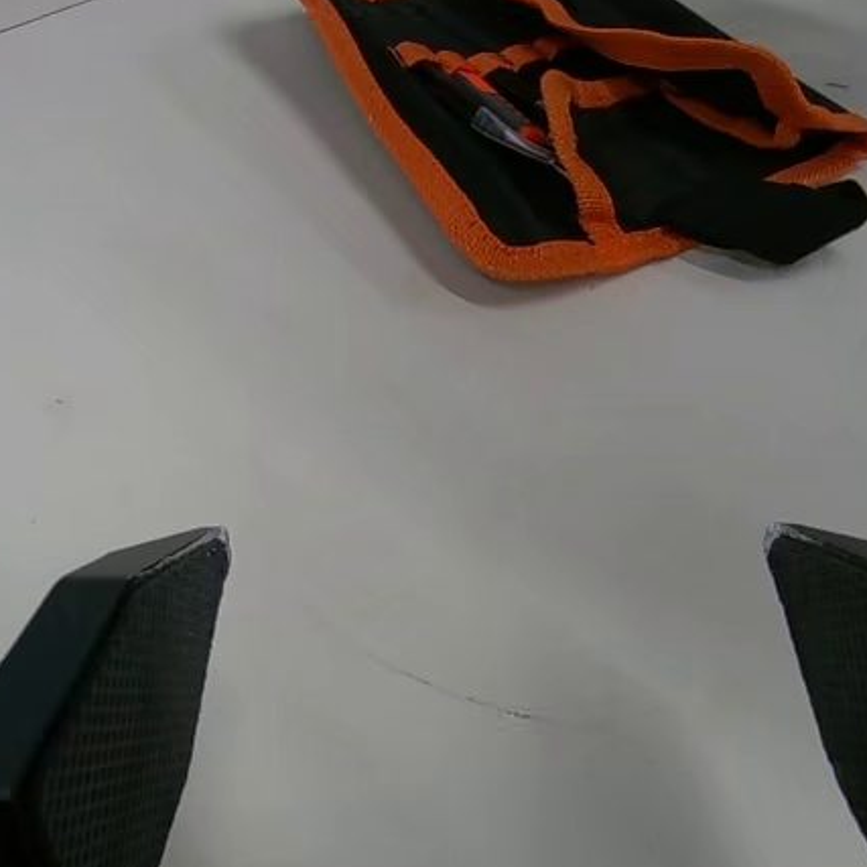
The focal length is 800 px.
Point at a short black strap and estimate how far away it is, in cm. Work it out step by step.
Location: (778, 222)
Edges: (662, 220), (861, 224)
Size in the image = sqrt((861 - 662)^2 + (224 - 220)^2) = 199 px
Physical size ≈ 5.1 cm
Depth = focal length * physical size / size in the image = 800 * 5.1 / 199 = 20.5 cm
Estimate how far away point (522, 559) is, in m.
0.16
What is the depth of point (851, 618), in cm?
8.3
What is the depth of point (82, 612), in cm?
7.0
